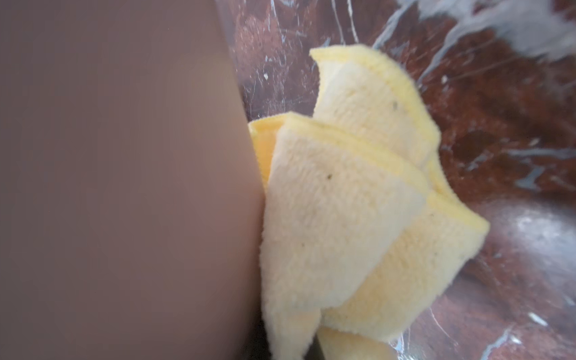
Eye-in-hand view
1. Taking 7 cm as the threshold, is point 404,351 beyond it from the camera?
yep
2. Which is at a greater distance from the camera, point 285,16 or point 458,78?
point 285,16
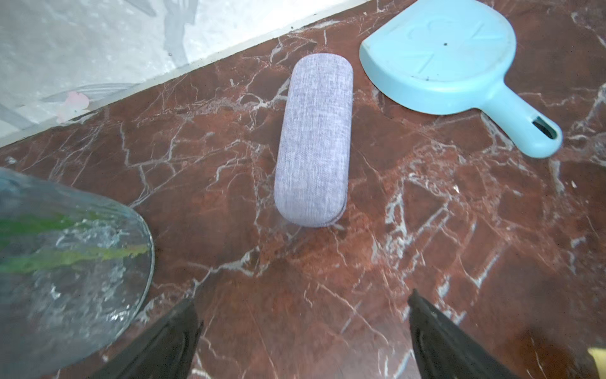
3. Taking 8.1 cm as the threshold, is point 440,307 beyond it from the camera?
yep
4. Which is at a greater distance from the camera, point 57,229 or point 292,32?
point 292,32
